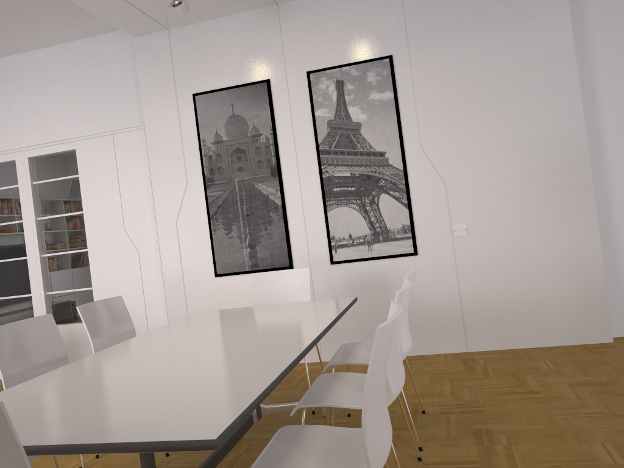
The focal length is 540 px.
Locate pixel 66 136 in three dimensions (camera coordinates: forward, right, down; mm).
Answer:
(5715, -2601, -908)

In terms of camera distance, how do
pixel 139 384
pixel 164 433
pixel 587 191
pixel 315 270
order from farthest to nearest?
pixel 315 270 > pixel 587 191 > pixel 139 384 > pixel 164 433

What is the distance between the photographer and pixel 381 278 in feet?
15.8

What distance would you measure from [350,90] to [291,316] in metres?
2.43

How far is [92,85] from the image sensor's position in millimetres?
5651

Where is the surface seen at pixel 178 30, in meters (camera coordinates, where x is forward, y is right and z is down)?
(5.24, -1.30, -1.86)

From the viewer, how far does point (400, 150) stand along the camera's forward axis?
4747 millimetres

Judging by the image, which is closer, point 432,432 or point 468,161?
point 432,432

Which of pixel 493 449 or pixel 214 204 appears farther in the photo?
pixel 214 204

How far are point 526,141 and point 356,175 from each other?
1462 millimetres

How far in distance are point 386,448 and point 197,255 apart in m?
3.81

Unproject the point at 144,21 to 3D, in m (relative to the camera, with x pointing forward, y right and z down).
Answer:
(4.99, -1.55, -1.86)

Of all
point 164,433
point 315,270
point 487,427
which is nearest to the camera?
point 164,433

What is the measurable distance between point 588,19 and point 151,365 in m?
4.40

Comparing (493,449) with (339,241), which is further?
(339,241)

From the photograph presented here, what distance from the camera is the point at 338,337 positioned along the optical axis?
4928 millimetres

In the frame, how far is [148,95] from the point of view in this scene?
5.32 metres

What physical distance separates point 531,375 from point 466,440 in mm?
1193

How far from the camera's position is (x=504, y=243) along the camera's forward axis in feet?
15.0

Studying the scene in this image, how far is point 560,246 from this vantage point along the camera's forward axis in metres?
4.48

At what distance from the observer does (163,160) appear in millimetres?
5297

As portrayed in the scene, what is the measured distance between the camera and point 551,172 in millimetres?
4487

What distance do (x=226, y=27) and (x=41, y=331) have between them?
130 inches
